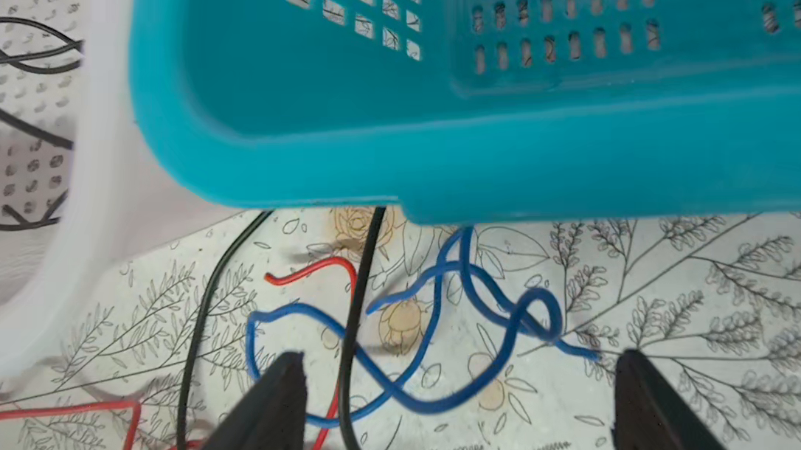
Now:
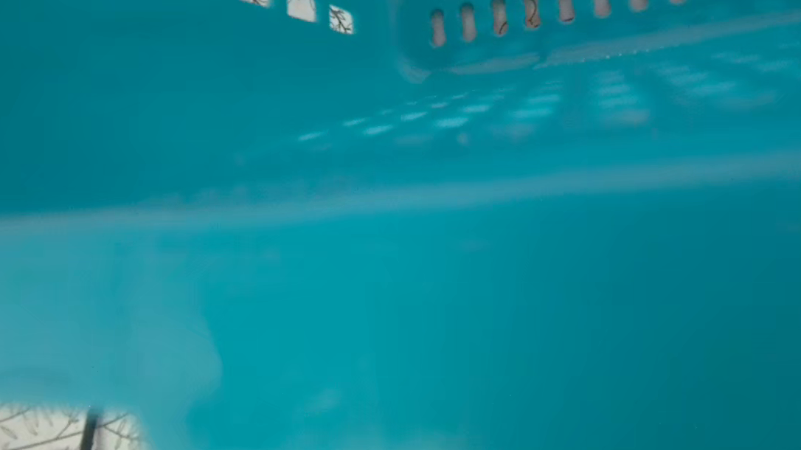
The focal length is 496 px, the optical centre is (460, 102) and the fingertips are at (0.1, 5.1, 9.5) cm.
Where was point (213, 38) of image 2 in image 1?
[347, 56]
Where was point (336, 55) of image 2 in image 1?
[412, 74]
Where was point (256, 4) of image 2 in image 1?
[366, 36]
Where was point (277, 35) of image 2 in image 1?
[379, 57]
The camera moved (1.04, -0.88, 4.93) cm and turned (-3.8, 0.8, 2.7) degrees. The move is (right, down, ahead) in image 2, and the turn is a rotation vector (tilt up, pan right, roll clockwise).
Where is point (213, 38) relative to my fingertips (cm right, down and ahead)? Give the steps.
In image 1: (347, 56)
Lens distortion: small
Without the rotation = (347, 56) rotated by (3.8, -0.8, -2.7) degrees = (336, 28)
Shift in x = 336 − 213 = 123 px
Pixels from centre = 336 − 460 = -124 px
Depth = (focal length × move right − pixels from centre × move ahead) / shift = (496 × 1.04 − (-124) × 4.93) / 123 = (515.84 − (-611.32)) / 123 = 1127.16 / 123 = 9.2 cm
Right of the camera = (x − centre x) × depth / focal length = (213 − 460) × 9.2 / 496 = -4.6 cm
Down from the camera = (y − centre y) × depth / focal length = (38 − 102) × 9.2 / 496 = -1.2 cm
From the fingertips = (right, down, depth) − fingertips = (-4.6, -1.2, 9.2) − (0.1, 5.1, 9.5) = (-4.7, -6.3, -0.3) cm
If I closed now, would that point be between the fingertips? no
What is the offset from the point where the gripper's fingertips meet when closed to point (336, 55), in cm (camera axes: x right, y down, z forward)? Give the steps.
In image 1: (412, 74)
Lens distortion: small
Without the rotation = (412, 74) rotated by (3.8, -0.8, -2.7) degrees = (403, 43)
Shift in x = 403 − 336 = 67 px
Pixels from centre = 403 − 460 = -57 px
Depth = (focal length × move right − pixels from centre × move ahead) / shift = (496 × 1.04 − (-57) × 4.93) / 67 = (515.84 − (-281.01)) / 67 = 796.85 / 67 = 11.9 cm
Right of the camera = (x − centre x) × depth / focal length = (336 − 460) × 11.9 / 496 = -3.0 cm
Down from the camera = (y − centre y) × depth / focal length = (55 − 102) × 11.9 / 496 = -1.1 cm
From the fingertips = (right, down, depth) − fingertips = (-3.0, -1.1, 11.9) − (0.1, 5.1, 9.5) = (-3.1, -6.2, 2.4) cm
If I closed now, would that point be between the fingertips? no
